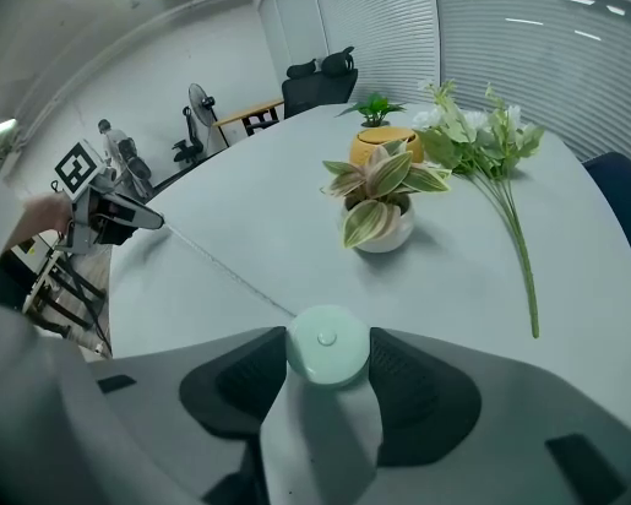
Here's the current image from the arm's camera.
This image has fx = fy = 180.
Input: Using depth, how far is the round pale-green tape measure located at (326, 349) from the point at (185, 362)?
Output: ~7.3 cm
Input: What is the distance between the camera and the round pale-green tape measure located at (326, 349)?
Output: That's 10.1 cm.
Input: Does the point at (485, 220) appear closer to the camera than the point at (422, 184) in this picture?
Output: no
